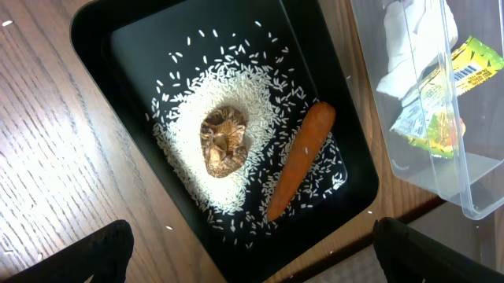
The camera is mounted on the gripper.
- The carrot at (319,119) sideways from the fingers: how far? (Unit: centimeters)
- right by 6.5 centimeters
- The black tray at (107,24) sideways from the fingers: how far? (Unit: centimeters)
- left by 11.3 centimeters
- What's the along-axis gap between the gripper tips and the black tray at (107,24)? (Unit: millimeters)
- 145 millimeters
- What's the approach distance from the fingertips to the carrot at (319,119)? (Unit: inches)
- 6.5 inches
